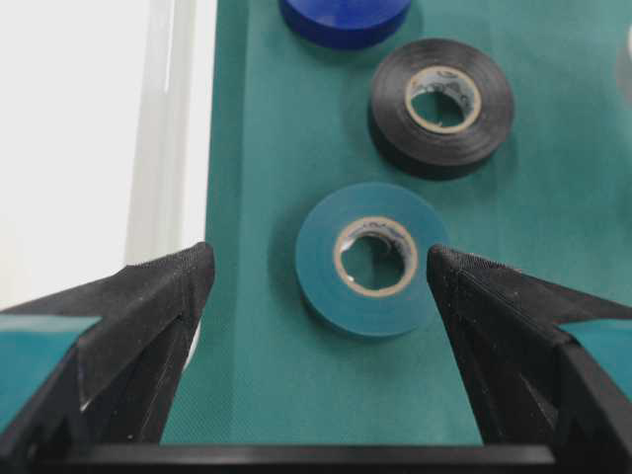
Euclidean the surface at column 379, row 319–the surface at column 76, row 109 - 7 in
depth at the surface at column 113, row 133 - 12 in
estimated depth of the surface at column 379, row 319 - 11 in
depth to the surface at column 264, row 183 - 12 in
camera depth of the surface at column 524, row 154 - 12 in
